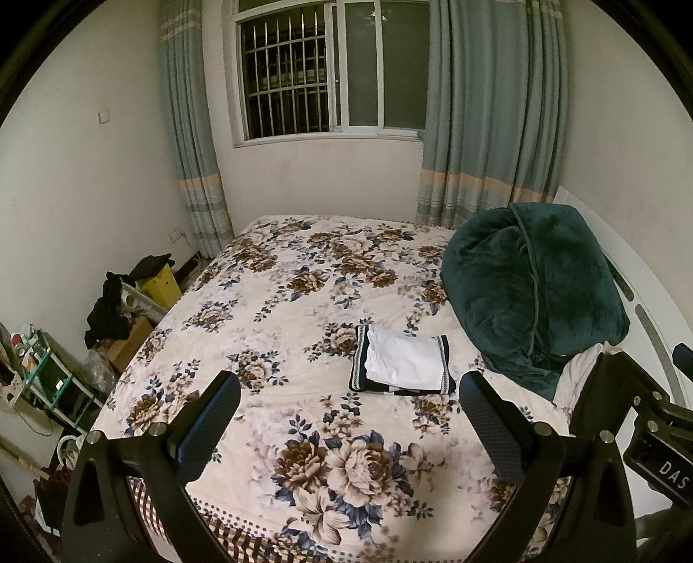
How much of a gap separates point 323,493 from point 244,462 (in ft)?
0.71

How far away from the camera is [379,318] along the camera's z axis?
3.216 feet

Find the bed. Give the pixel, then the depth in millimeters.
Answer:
(282,329), 948 millimeters

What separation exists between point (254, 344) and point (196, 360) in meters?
0.22

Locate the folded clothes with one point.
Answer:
(403, 366)

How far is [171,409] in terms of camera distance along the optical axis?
64.6 centimetres

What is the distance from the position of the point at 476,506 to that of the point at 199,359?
0.97m

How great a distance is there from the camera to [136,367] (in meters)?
0.75

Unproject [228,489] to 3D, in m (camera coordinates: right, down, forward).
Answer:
(-0.286, 0.475, 0.502)

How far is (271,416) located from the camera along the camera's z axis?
68.3 cm

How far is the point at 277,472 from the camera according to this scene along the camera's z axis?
0.56 m

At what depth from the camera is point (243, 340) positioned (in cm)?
89.9

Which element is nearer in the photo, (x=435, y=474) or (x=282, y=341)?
(x=435, y=474)

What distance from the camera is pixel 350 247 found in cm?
136.8

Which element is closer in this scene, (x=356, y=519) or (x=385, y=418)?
(x=356, y=519)

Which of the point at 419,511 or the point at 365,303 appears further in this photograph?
the point at 365,303

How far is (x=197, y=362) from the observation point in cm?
80.3

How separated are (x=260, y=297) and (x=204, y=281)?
34.8 centimetres

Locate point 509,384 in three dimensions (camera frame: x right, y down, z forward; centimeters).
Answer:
(54.6, 27.1, 71.1)
